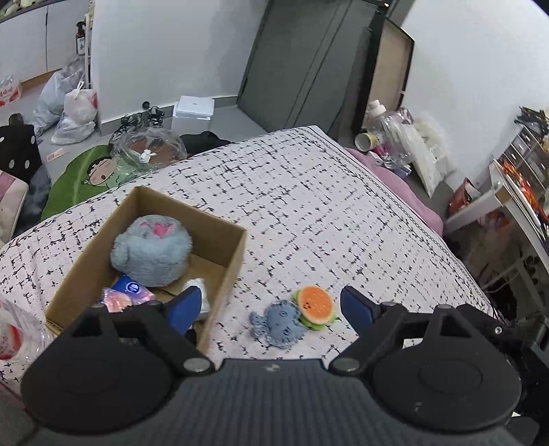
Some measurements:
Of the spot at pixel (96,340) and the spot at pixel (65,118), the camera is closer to the spot at pixel (96,340).
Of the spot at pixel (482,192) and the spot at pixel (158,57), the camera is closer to the spot at pixel (482,192).
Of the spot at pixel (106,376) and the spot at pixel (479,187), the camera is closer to the spot at pixel (106,376).
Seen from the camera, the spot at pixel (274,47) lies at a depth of 1180 millimeters.
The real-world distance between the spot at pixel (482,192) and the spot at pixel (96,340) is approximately 1102 millimeters.
